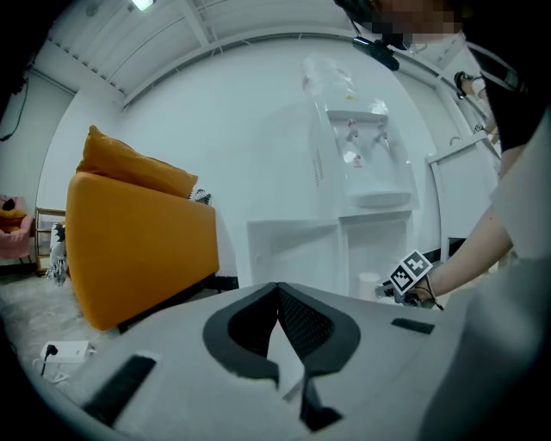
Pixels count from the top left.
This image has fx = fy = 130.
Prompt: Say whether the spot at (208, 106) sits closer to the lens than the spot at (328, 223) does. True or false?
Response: false

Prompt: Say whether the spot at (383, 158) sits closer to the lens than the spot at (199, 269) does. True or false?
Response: true

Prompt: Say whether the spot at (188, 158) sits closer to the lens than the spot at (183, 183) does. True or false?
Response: false

